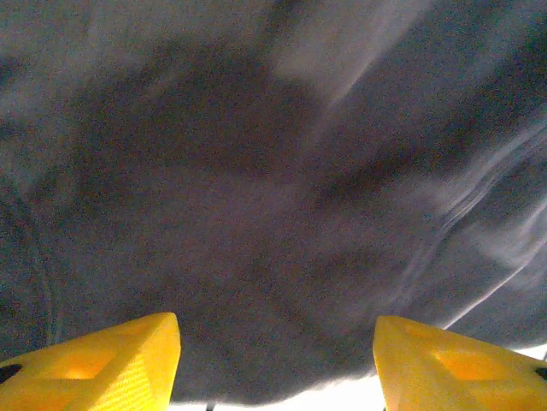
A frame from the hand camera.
1. Find the depth of the surface at [338, 153]. In inches, please.
5.5
2. Find the depth of the surface at [238, 311]. In inches, please.
5.9
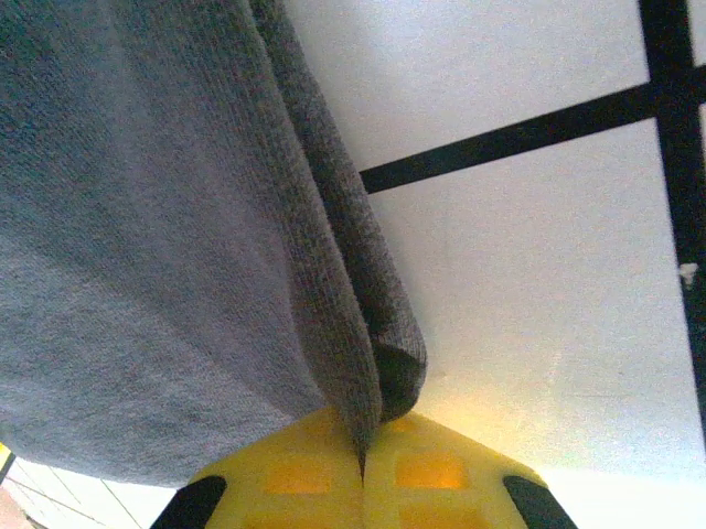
3. Find the depth of the surface at [491, 413]. In inches, please.
3.3
4. Find the depth of the surface at [527, 393]. In inches, please.
3.0
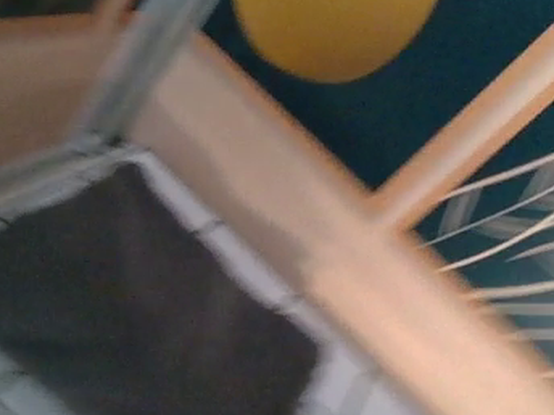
5. Find the depth of the surface at [396, 229]. In inches, please.
22.3
6. Find the depth of the surface at [316, 327]. In inches, please.
22.7
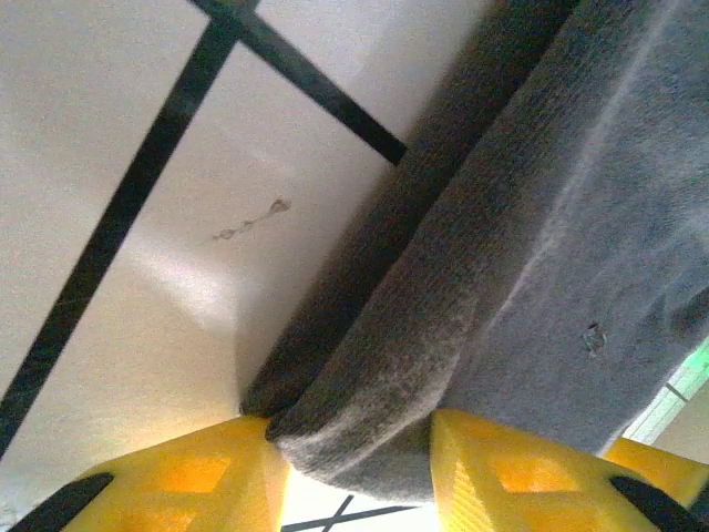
7. Find the depth of the surface at [669, 184]. In inches, please.
4.2
8. Find the depth of the surface at [491, 432]. In inches, please.
3.1
